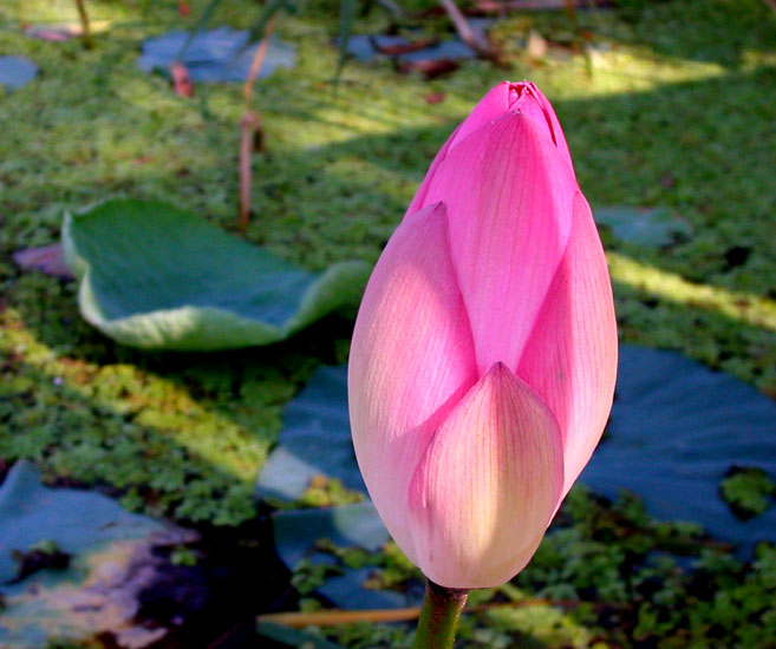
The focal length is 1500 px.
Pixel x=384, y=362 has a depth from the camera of thirty-six centimetres.
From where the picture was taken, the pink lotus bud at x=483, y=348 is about thirty-five centimetres away.
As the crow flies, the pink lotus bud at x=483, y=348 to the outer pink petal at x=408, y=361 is two centimetres.
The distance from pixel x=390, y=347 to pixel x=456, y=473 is three centimetres.
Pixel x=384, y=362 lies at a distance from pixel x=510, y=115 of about seven centimetres.
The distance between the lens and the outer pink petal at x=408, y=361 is thirty-five centimetres.
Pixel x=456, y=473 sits thirty-five centimetres from the camera.
